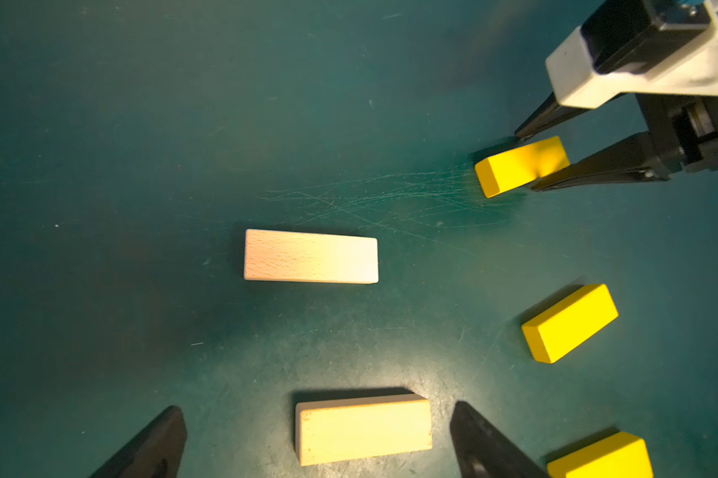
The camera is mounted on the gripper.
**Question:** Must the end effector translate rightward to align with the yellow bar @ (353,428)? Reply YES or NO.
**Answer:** YES

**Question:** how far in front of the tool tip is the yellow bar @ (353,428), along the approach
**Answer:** 37 millimeters

